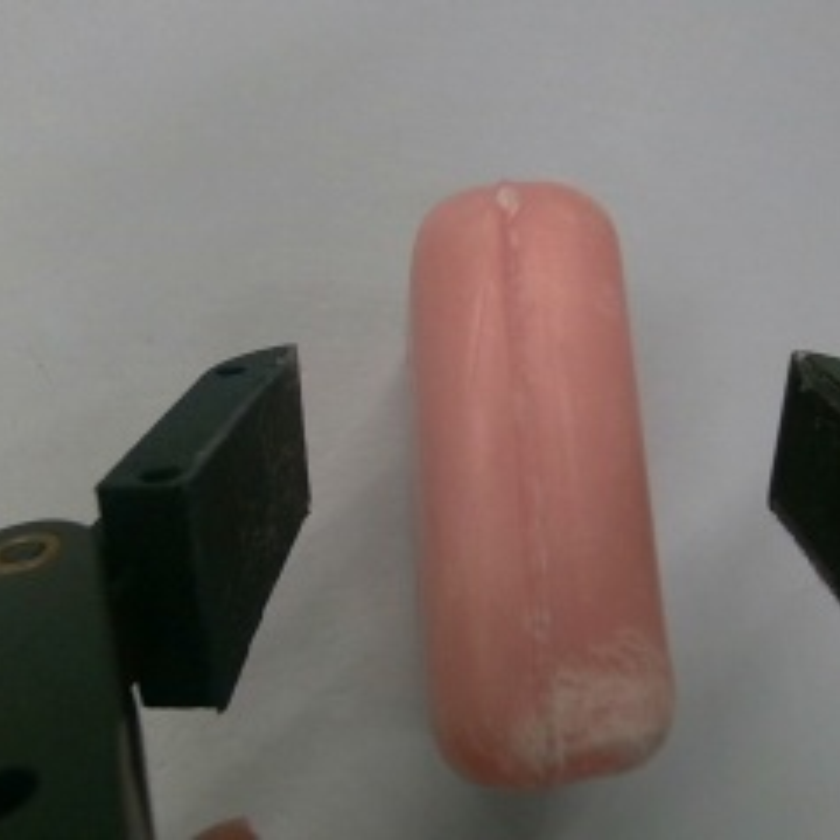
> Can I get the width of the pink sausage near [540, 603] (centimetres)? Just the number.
2.9
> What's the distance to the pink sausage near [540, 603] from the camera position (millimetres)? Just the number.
89
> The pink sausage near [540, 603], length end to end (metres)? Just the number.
0.076
